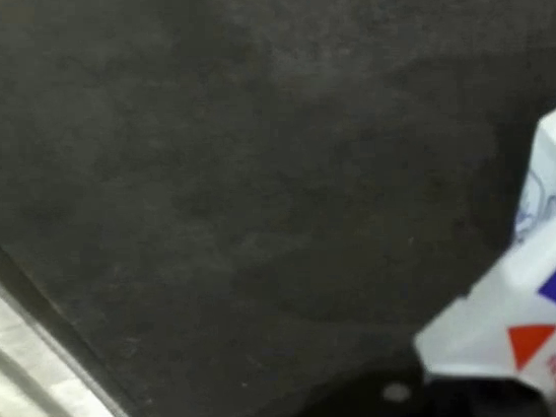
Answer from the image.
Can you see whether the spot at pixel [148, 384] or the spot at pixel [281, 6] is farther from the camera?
spot at pixel [148, 384]
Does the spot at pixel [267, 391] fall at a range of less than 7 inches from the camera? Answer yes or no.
no
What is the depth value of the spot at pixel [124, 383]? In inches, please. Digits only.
10.5
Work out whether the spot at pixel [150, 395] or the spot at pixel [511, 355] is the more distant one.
spot at pixel [150, 395]
